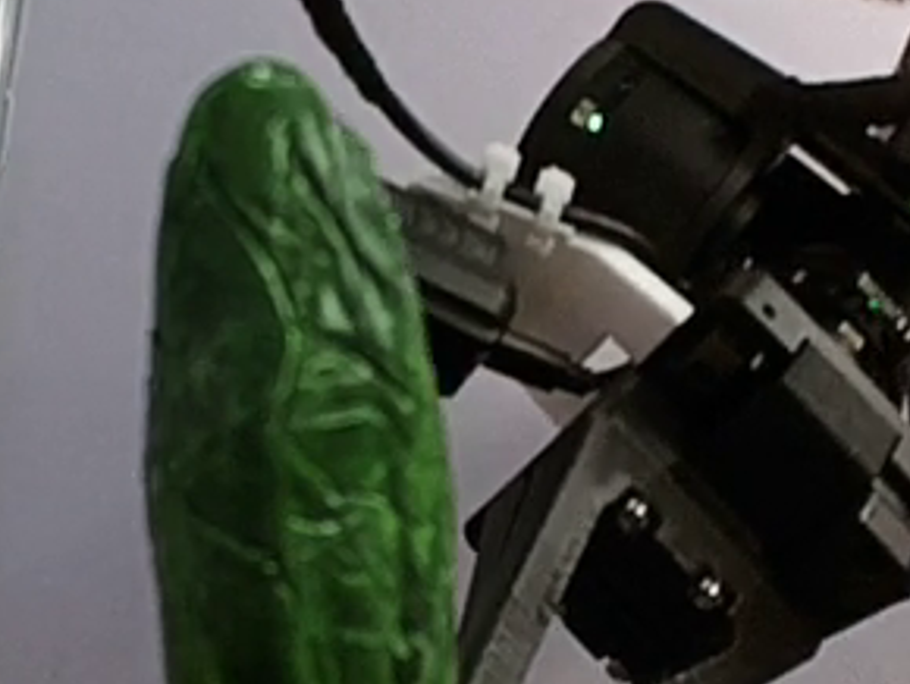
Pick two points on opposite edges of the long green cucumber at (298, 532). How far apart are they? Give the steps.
Actual size ≈ 2.0 cm
Edges: (151, 541), (452, 524)
Size in the image = sqrt((452 - 151)^2 + (541 - 524)^2) = 301 px
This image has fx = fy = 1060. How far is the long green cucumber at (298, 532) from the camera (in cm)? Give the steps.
Distance from the camera = focal length * actual size / size in the image = 1060 * 2.0 / 301 = 7.0 cm
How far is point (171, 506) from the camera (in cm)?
6.9
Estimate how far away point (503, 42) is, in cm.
56.6
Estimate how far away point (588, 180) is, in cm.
27.8
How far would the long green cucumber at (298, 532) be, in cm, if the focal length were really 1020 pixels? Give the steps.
Distance from the camera = focal length * actual size / size in the image = 1020 * 2.0 / 301 = 6.8 cm
